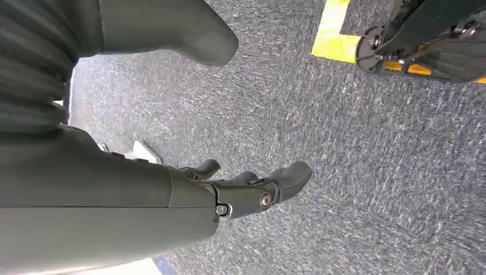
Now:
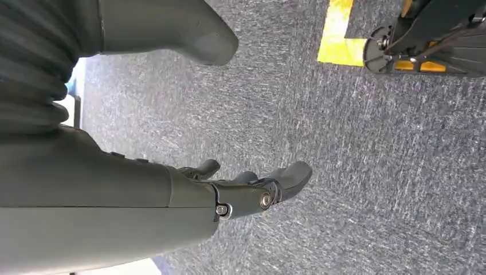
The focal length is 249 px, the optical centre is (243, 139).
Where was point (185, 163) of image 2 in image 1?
[175, 147]
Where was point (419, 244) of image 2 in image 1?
[391, 236]
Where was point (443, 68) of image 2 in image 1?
[429, 72]
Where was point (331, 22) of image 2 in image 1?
[328, 16]
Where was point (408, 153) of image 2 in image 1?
[389, 151]
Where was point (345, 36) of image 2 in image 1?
[341, 32]
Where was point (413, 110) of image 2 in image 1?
[397, 111]
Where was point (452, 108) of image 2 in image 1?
[433, 111]
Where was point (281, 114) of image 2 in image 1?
[272, 105]
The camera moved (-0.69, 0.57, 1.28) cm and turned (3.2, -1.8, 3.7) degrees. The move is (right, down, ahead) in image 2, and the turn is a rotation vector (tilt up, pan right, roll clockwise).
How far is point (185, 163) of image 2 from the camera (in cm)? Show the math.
In image 1: (175, 147)
Lens distortion: small
With the camera's turn undone = (175, 147) rotated by (-3.2, 1.8, -3.7) degrees = (184, 165)
Shift in y = 165 - 163 = 2 px, too small to triangulate
Depth ≈ 116.3 cm
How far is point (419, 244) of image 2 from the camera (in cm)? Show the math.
In image 1: (391, 236)
Lens distortion: small
With the camera's turn undone = (391, 236) rotated by (-3.2, 1.8, -3.7) degrees = (412, 244)
Shift in x = 412 - 419 = -7 px, too small to triangulate
Depth ≈ 51.0 cm
